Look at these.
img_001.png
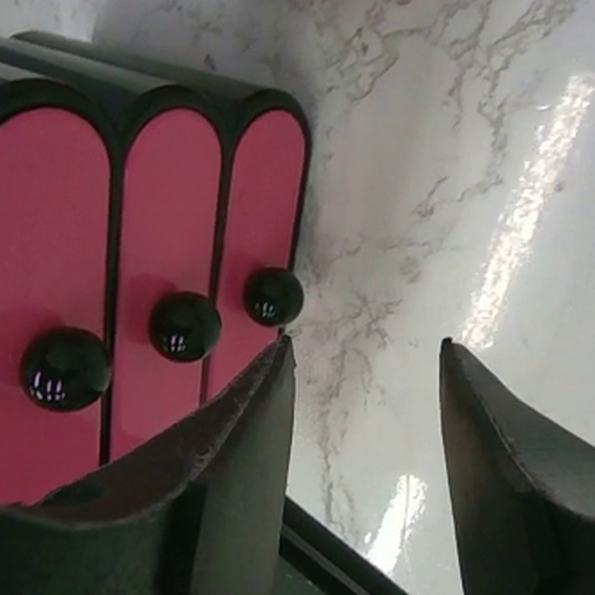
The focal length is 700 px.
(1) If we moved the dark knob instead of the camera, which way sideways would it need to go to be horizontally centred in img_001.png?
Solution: right
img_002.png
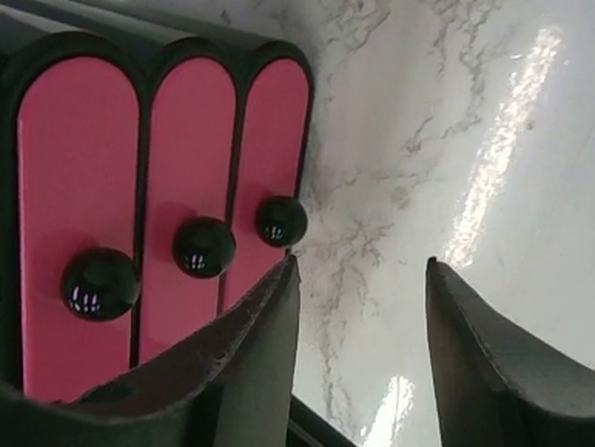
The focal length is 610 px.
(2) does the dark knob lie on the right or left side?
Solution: left
